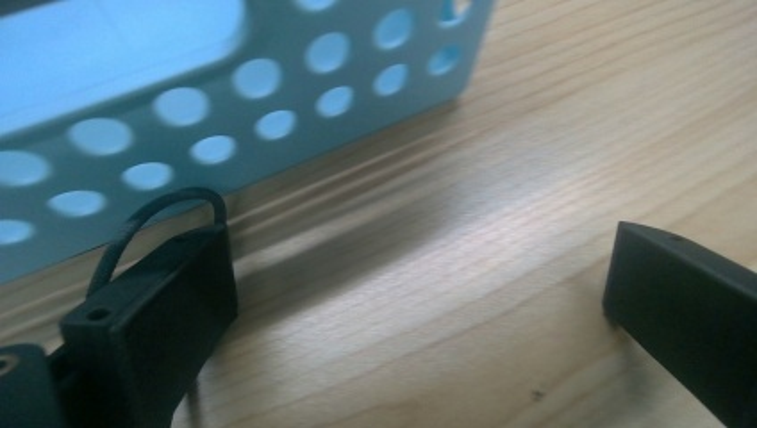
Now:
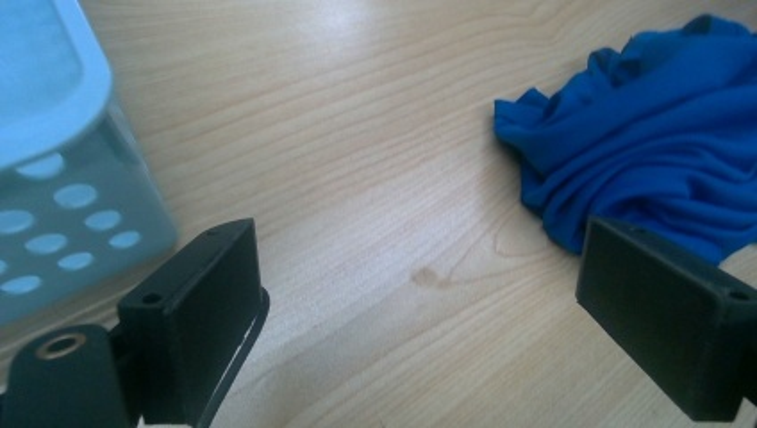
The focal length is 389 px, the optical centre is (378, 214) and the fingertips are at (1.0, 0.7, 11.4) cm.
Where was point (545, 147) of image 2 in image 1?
out of view
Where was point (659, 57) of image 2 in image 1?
out of view
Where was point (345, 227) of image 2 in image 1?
[650, 98]
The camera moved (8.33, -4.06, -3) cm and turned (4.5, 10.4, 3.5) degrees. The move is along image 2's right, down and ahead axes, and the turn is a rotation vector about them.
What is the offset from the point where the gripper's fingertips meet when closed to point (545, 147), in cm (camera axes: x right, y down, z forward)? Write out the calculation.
Match in image 1: out of view, so can't triangulate
Depth by eye: about 17.4 cm
Right of the camera = (x - centre x) * depth / focal length = (545 - 378) * 17.4 / 389 = 7.5 cm
Down from the camera = (y - centre y) * depth / focal length = (147 - 214) * 17.4 / 389 = -3.0 cm
Offset = (right, down, depth) - fingertips = (7.5, -3.0, 17.4) - (1.0, 0.7, 11.4) = (6.5, -3.7, 6.0) cm
Between the fingers? no
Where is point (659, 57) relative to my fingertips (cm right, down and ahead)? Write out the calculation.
Match in image 1: out of view, so can't triangulate
Depth by eye: about 16.7 cm
Right of the camera = (x - centre x) * depth / focal length = (659 - 378) * 16.7 / 389 = 12.1 cm
Down from the camera = (y - centre y) * depth / focal length = (57 - 214) * 16.7 / 389 = -6.7 cm
Offset = (right, down, depth) - fingertips = (12.1, -6.7, 16.7) - (1.0, 0.7, 11.4) = (11.1, -7.4, 5.3) cm
Between the fingers? no
